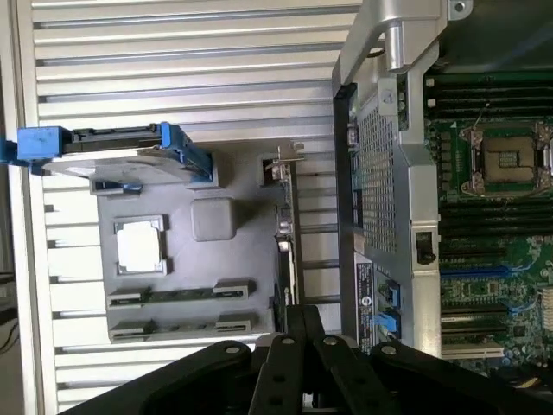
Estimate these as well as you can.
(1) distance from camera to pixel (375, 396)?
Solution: ~3 inches
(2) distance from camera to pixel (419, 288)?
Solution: ~8 inches
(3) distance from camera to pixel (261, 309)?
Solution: ~14 inches
